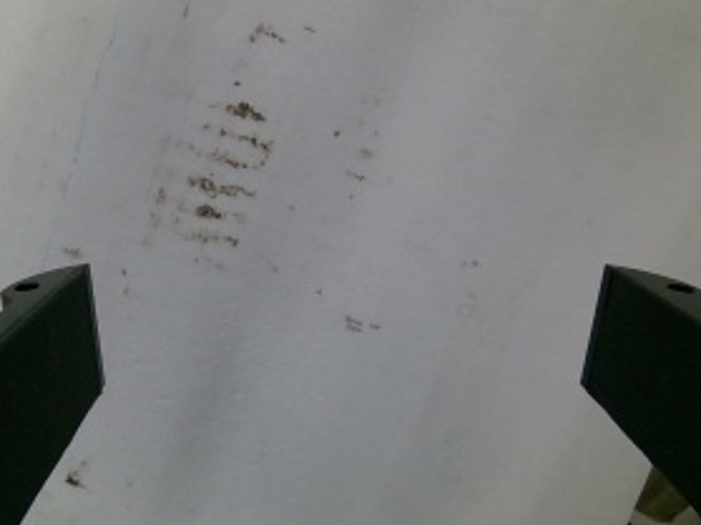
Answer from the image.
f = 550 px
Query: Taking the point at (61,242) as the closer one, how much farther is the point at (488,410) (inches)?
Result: by 1.4 in
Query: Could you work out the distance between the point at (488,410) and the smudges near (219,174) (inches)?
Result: Somewhere around 6.3 in.
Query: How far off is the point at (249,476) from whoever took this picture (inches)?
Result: The depth is 9.4 in.
